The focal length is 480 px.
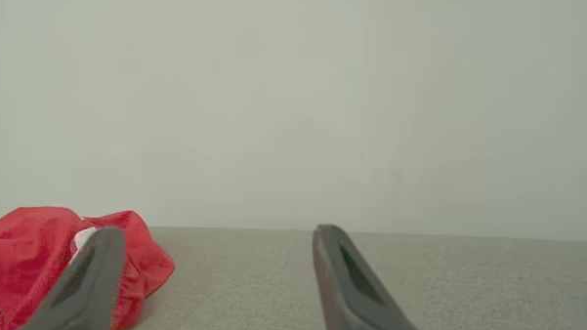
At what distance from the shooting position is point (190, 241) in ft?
1.620

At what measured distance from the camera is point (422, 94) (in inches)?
19.78

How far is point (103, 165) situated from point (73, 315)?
2.354 ft

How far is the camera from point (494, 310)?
29.0cm

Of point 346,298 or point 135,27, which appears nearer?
point 346,298

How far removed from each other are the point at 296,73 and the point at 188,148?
0.198m

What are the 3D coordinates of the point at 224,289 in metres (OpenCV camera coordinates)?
(-0.055, 0.099, 0.370)

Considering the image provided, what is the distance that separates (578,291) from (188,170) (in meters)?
0.494

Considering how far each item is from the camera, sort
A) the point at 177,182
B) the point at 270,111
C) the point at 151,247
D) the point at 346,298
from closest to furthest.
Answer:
the point at 346,298 < the point at 151,247 < the point at 270,111 < the point at 177,182

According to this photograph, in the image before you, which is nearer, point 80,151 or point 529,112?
point 529,112

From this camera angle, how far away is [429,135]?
514 mm

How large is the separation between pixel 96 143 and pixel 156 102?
6.16 inches

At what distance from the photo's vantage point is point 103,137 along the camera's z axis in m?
0.718

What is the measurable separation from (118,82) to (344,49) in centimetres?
33.7

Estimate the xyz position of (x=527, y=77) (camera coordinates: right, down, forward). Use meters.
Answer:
(0.208, -0.078, 0.458)

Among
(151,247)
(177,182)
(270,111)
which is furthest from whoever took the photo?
(177,182)

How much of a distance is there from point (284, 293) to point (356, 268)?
0.262 meters

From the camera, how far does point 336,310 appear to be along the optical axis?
8.8cm

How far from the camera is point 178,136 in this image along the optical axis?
25.73 inches

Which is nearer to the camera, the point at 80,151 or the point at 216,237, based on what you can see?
the point at 216,237

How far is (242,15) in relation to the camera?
55.4 cm

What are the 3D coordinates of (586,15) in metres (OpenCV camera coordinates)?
(0.239, -0.123, 0.424)

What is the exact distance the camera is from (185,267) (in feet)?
1.399
